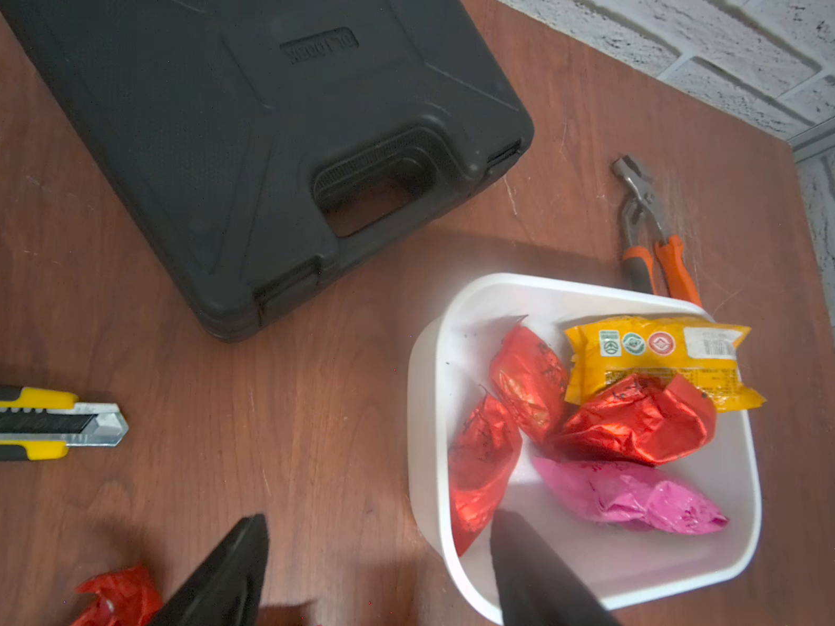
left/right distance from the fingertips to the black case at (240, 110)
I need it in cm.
Left: 6.8cm

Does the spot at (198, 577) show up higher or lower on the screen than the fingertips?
Lower

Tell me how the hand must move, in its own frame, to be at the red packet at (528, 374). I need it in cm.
Right: 9.9cm, down: 5.0cm, forward: 13.8cm

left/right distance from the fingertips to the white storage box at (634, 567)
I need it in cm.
Right: 14.7cm

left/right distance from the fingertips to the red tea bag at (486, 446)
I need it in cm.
Right: 6.4cm

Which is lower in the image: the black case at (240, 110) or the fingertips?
The fingertips

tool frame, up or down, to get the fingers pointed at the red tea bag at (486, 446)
Down

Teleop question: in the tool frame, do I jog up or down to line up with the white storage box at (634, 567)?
Down

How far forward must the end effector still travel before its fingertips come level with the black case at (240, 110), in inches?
5.2in

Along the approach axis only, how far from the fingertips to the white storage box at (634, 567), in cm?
6.2cm

